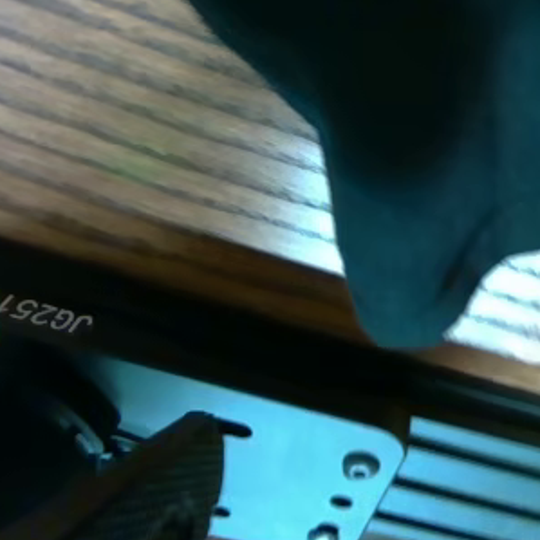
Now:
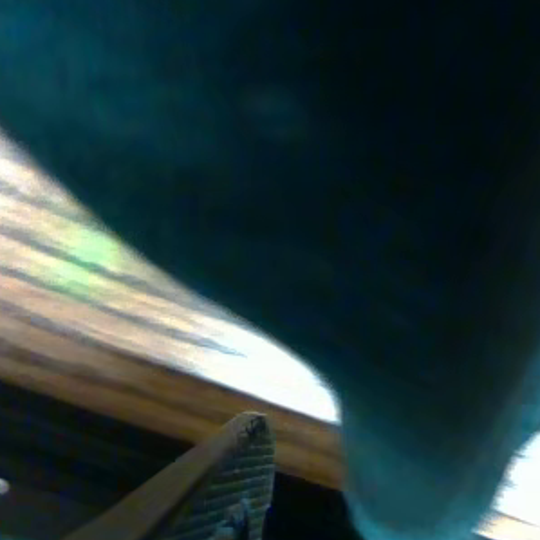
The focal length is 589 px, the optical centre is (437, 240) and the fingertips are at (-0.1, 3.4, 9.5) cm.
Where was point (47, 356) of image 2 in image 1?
[111, 233]
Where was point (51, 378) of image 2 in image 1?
[114, 253]
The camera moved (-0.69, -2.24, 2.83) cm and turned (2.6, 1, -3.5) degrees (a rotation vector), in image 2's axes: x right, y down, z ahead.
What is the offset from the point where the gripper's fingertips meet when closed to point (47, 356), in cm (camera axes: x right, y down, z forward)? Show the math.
Same point in image 1: (111, 233)
Lens distortion: small
Without the rotation = (111, 233) rotated by (-2.6, -1, 3.5) degrees = (98, 239)
Shift in y = 239 − 356 = -117 px
Pixels from centre = 239 − 240 = -1 px
Depth = (focal length × move down − pixels from centre × move ahead) / shift = (589 × (-2.24) − (-1) × 2.83) / (-117) = (-1319.36 − (-2.83)) / (-117) = -1316.53 / (-117) = 11.3 cm
Right of the camera = (x − centre x) × depth / focal length = (47 − 437) × 11.3 / 589 = -7.5 cm
Down from the camera = (y − centre y) × depth / focal length = (356 − 240) × 11.3 / 589 = 2.2 cm
From the fingertips = (right, down, depth) − fingertips = (-7.5, 2.2, 11.3) − (-0.1, 3.4, 9.5) = (-7.4, -1.2, 1.8) cm
Between the fingers? no
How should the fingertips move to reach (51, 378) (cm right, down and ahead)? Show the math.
Same point in image 1: (114, 253)
Lens distortion: small
Without the rotation = (114, 253) rotated by (-2.6, -1, 3.5) degrees = (99, 260)
Shift in y = 260 − 378 = -118 px
Pixels from centre = 260 − 240 = 20 px
Depth = (focal length × move down − pixels from centre × move ahead) / shift = (589 × (-2.24) − 20 × 2.83) / (-118) = (-1319.36 − 56.6) / (-118) = -1375.96 / (-118) = 11.7 cm
Right of the camera = (x − centre x) × depth / focal length = (51 − 437) × 11.7 / 589 = -7.7 cm
Down from the camera = (y − centre y) × depth / focal length = (378 − 240) × 11.7 / 589 = 2.7 cm
From the fingertips = (right, down, depth) − fingertips = (-7.7, 2.7, 11.7) − (-0.1, 3.4, 9.5) = (-7.6, -0.7, 2.2) cm
Between the fingers? no
